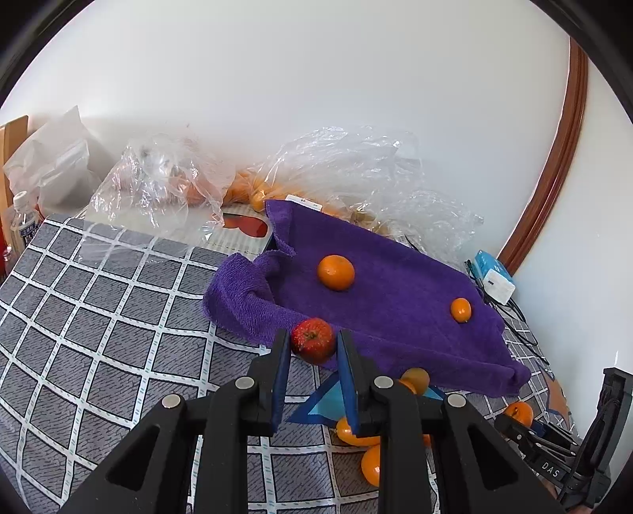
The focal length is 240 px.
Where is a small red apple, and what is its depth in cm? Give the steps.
Position in the image: (313, 340)
Endpoints: (295, 326), (333, 354)
Span in the image = √((333 − 295)² + (354 − 326)²) = 47 px
Real span ≈ 2.2 cm
Distance from the camera = focal length × real span / span in the image = 240 × 2.2 / 47 = 11.2 cm
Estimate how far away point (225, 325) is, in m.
0.17
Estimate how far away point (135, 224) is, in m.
0.21
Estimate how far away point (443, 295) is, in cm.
34.4
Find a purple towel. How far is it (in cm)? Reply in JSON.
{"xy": [396, 301], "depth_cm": 28.6}
